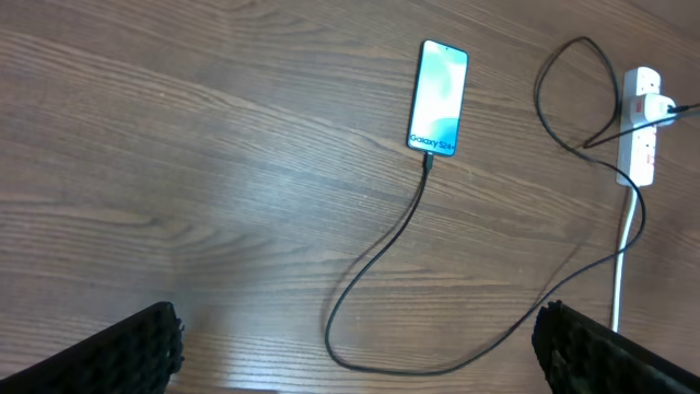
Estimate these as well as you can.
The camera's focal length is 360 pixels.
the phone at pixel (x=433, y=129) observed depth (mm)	499
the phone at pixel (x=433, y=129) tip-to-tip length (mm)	154
